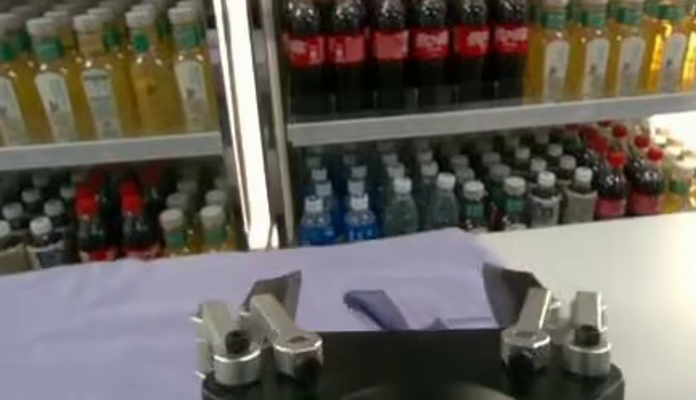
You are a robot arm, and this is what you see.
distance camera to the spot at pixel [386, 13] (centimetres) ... 85.0
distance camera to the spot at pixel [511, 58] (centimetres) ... 89.2
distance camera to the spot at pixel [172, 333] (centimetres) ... 33.1
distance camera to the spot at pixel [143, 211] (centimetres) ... 95.7
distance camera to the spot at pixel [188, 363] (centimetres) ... 30.8
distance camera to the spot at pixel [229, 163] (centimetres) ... 80.6
